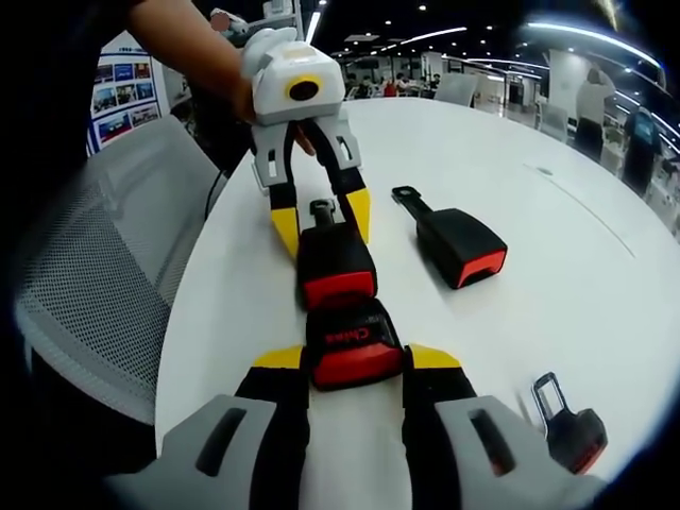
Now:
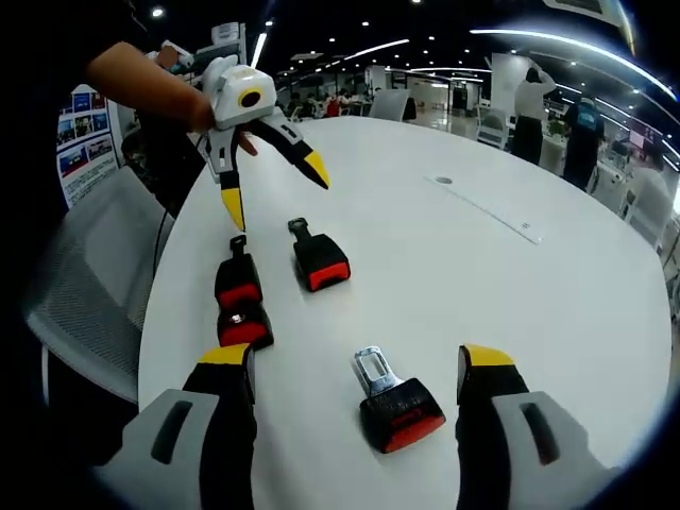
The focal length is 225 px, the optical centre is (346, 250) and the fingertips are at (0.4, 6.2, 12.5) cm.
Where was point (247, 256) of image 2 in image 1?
[346, 228]
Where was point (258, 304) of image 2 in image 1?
[376, 300]
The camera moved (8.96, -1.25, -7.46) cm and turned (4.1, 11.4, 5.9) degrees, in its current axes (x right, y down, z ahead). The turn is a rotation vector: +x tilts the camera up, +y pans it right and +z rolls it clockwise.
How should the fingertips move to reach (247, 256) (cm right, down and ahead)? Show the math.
Match in image 1: (346, 228)
Lens distortion: too large to triangulate
Depth by eye ~ 26.1 cm
Right of the camera ~ -12.4 cm
Down from the camera ~ 0.8 cm
From the fingertips = (right, down, depth) - fingertips = (-12.4, 0.8, 26.1) - (0.4, 6.2, 12.5) = (-12.8, -5.4, 13.6) cm
If I closed now, would that point be between the fingertips? no
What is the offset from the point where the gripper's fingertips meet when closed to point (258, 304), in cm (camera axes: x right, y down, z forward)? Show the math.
Match in image 1: (376, 300)
Lens distortion: too large to triangulate
Depth by eye ~ 20.9 cm
Right of the camera ~ -8.8 cm
Down from the camera ~ 5.5 cm
From the fingertips = (right, down, depth) - fingertips = (-8.8, 5.5, 20.9) - (0.4, 6.2, 12.5) = (-9.2, -0.7, 8.4) cm
If I closed now, would that point be between the fingertips? no
